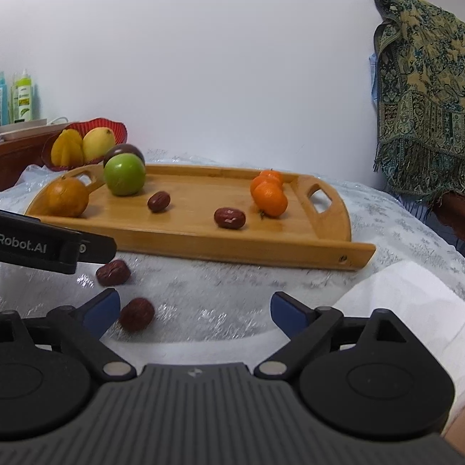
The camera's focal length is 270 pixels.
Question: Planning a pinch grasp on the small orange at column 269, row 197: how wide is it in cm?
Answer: The small orange at column 269, row 197: about 4.2 centimeters.

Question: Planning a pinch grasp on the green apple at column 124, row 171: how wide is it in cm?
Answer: The green apple at column 124, row 171: about 5.7 centimeters.

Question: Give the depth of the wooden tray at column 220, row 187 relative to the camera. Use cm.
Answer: The camera is 39.5 centimeters from the wooden tray at column 220, row 187.

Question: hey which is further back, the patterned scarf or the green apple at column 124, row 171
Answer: The patterned scarf, I'd say.

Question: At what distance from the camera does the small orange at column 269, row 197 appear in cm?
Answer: Approximately 28.4 centimeters.

